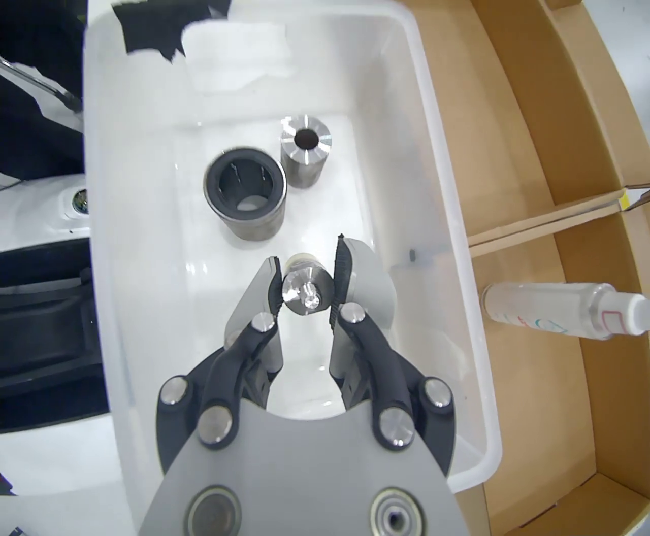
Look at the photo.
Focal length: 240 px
Query: how far apart the black sleeve at pixel (x=245, y=202) and the shiny metal bush at pixel (x=305, y=146)
Answer in millimetres. Just the number.
Result: 73
Query: Less than 540 millimetres between the lens and the black sleeve at pixel (x=245, y=202)? Return a boolean.
Result: true
Query: Estimate the distance from the camera to the shiny metal bush at pixel (x=305, y=146). Answer in millimetres. Just the number.
Result: 183
Query: Need the farther of the spot at (x=285, y=325) and the spot at (x=475, y=153) from the camera.
Result: spot at (x=475, y=153)
